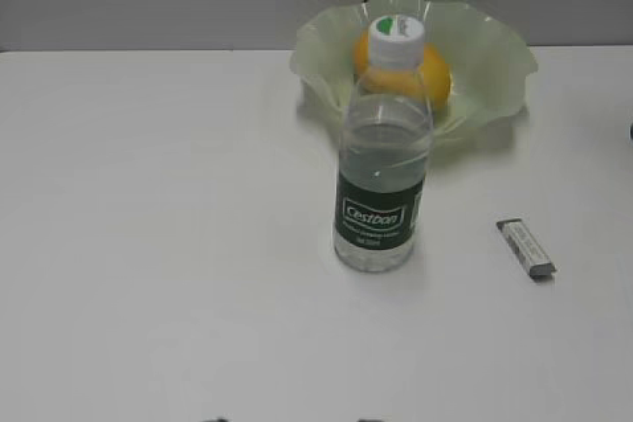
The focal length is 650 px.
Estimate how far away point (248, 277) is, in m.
0.473
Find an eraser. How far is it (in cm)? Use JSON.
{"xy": [526, 246], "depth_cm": 47.9}
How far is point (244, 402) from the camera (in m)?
0.403
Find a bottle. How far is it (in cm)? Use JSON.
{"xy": [383, 159], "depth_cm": 40.2}
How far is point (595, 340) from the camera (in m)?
0.433
